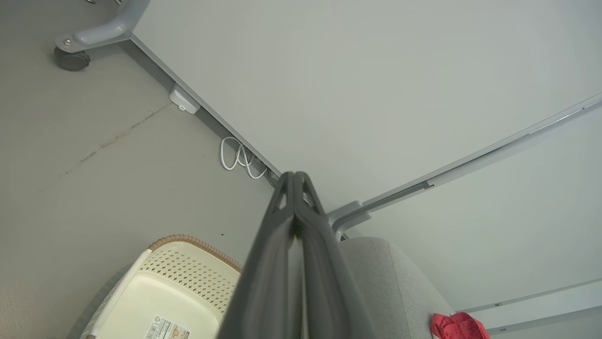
Say the depth of the surface at (491, 248).
1: 1019 millimetres
2: 2131 millimetres
Answer: 1
Depth to the surface at (207, 119), please.
1: 808 millimetres
2: 1490 millimetres
3: 2750 millimetres
Answer: 1
In three-dimensional space, how far apart are the surface at (435, 59) and the surface at (453, 277)?
1: 567 millimetres
2: 280 millimetres
3: 1149 millimetres
Answer: 3
Of the surface at (293, 165) and the surface at (453, 277), which lies nearer to the camera?
1: the surface at (293, 165)
2: the surface at (453, 277)
Answer: 1
